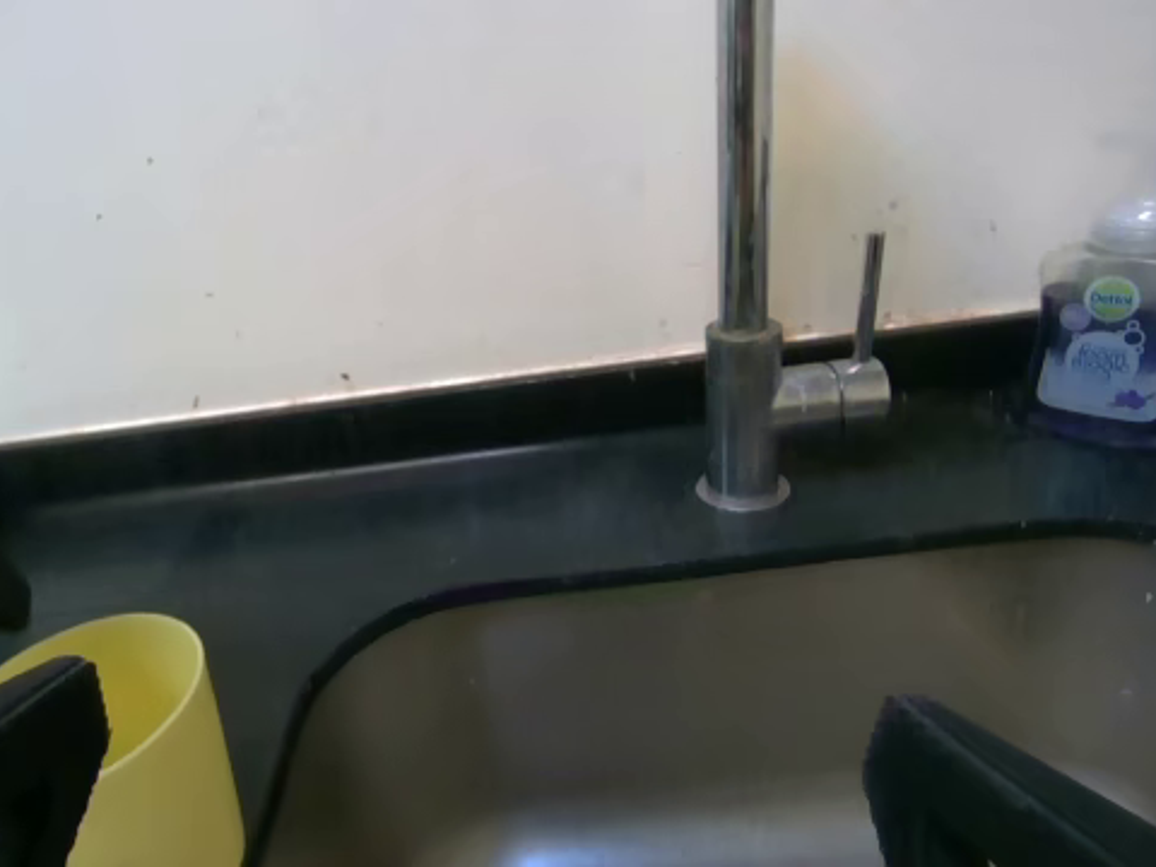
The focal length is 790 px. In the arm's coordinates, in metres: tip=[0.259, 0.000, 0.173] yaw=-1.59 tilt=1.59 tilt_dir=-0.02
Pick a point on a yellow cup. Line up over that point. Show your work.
Yellow cup: pixel (164, 817)
Spot straight below the gripper: below the image
Offset right in the image: about -0.114 m
Offset up in the image: about 0.078 m
Image right, in the arm's axes = (cos(yaw), sin(yaw)) = (cos(-1.59), sin(-1.59)) = (-0.019, -1.000)
Image up, in the arm's axes = (-sin(yaw), cos(yaw)) = (1.000, -0.019)
Move = offset right * image right + offset up * image up = -0.114 * (-0.019, -1.000) + 0.078 * (1.000, -0.019) = (0.080, 0.113) m
Goal = tip + move = (0.259, 0.000) + (0.080, 0.113) = (0.339, 0.113) m
Distance to move = sqrt(0.080^2 + 0.113^2) = 0.138 m
Lined up before moving (within 0.02 m)? 0.138 >= 0.02, so no
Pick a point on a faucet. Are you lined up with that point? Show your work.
Faucet: pixel (769, 398)
Spot straight below the gripper: below the image
Offset right in the image: about 0.119 m
Offset up in the image: about 0.292 m
Image right, in the arm's axes = (cos(yaw), sin(yaw)) = (cos(-1.59), sin(-1.59)) = (-0.019, -1.000)
Image up, in the arm's axes = (-sin(yaw), cos(yaw)) = (1.000, -0.019)
Move = offset right * image right + offset up * image up = 0.119 * (-0.019, -1.000) + 0.292 * (1.000, -0.019) = (0.290, -0.125) m
Goal = tip + move = (0.259, 0.000) + (0.290, -0.125) = (0.549, -0.125) m
Distance to move = sqrt(0.290^2 + (-0.125)^2) = 0.316 m
Lined up (within 0.02 m)? 0.316 >= 0.02, so no
